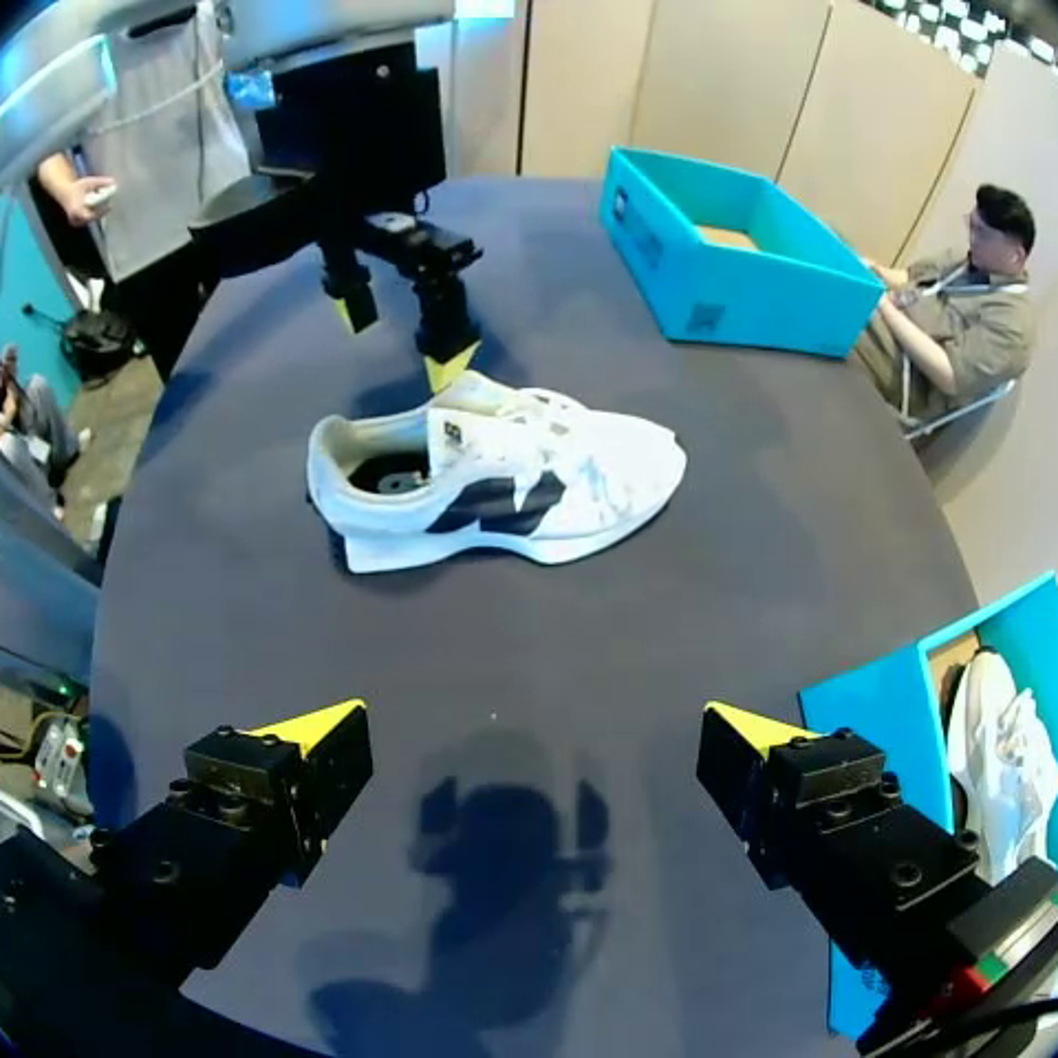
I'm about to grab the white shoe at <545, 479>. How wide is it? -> It measures about 12.1 cm.
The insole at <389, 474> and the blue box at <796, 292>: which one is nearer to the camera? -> The nearer one is the insole.
